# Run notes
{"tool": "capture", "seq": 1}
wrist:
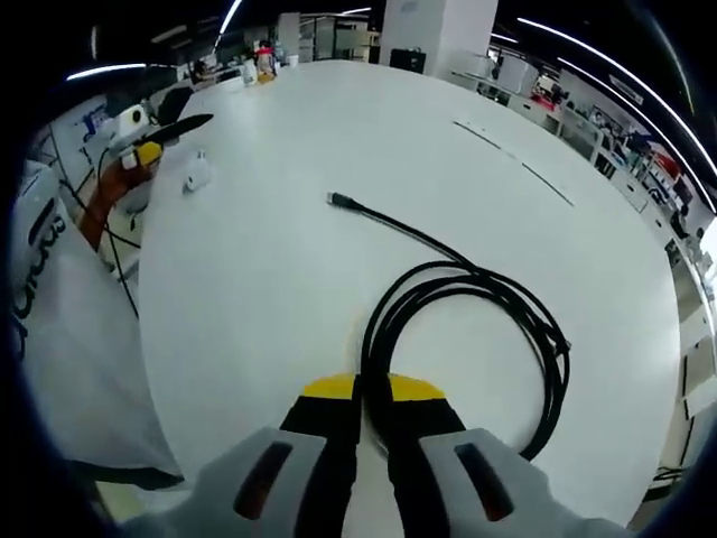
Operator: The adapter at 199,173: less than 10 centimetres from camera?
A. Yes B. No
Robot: B
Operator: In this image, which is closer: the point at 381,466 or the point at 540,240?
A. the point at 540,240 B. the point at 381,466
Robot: B
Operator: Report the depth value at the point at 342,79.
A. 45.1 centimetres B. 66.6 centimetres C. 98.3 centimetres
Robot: B
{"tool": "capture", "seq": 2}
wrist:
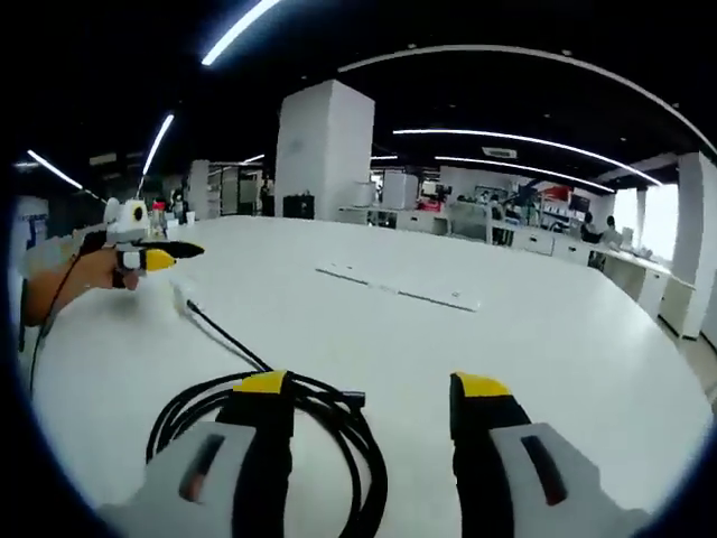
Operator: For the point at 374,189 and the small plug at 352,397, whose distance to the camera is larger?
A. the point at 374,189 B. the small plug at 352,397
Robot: A
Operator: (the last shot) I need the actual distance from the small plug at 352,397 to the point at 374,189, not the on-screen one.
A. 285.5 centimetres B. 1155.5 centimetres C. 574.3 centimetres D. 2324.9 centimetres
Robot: A
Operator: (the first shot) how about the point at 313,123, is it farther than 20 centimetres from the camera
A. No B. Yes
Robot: B
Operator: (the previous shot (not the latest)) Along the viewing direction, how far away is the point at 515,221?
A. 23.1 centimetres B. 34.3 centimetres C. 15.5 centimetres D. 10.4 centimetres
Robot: A
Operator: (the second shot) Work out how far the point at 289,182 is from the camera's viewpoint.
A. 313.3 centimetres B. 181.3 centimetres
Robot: A
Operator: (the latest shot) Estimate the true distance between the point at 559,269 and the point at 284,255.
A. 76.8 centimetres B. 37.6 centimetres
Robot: A
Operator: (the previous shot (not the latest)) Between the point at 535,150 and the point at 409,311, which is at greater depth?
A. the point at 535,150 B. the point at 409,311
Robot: A
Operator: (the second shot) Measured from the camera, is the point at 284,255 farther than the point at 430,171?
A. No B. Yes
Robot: A
